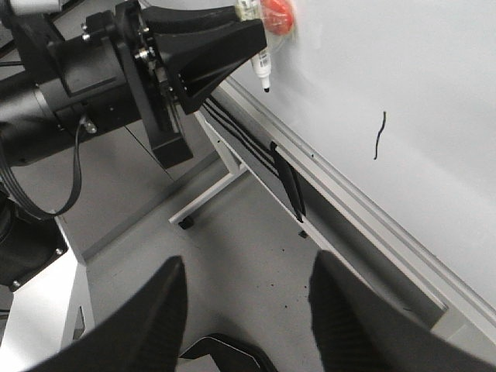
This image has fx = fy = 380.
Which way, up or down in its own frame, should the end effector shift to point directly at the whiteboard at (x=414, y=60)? Move the gripper up.
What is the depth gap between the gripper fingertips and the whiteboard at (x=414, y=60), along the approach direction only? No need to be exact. I'd say 0.10m.
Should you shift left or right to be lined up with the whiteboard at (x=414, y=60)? It's right for the whiteboard at (x=414, y=60).
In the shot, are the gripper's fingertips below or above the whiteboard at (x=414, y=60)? In the shot, the gripper's fingertips are below the whiteboard at (x=414, y=60).
